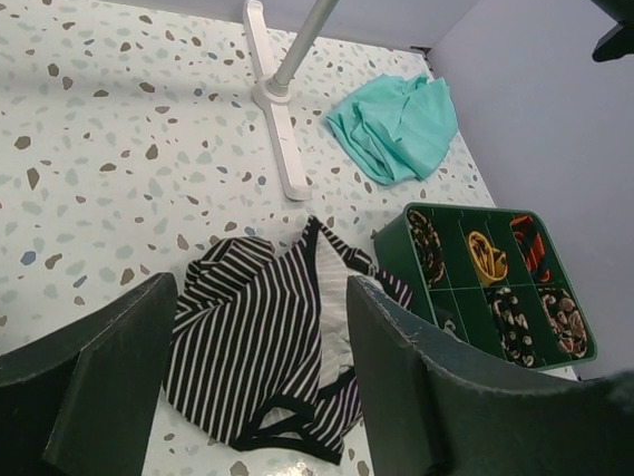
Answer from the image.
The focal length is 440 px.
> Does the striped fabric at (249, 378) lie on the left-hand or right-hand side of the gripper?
The striped fabric at (249, 378) lies to the gripper's left.
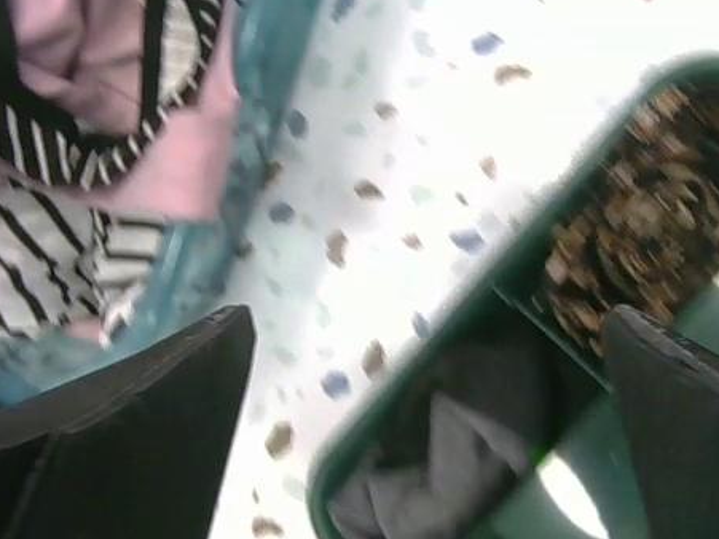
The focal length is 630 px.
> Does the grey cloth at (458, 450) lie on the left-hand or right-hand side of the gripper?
The grey cloth at (458, 450) lies to the gripper's right.
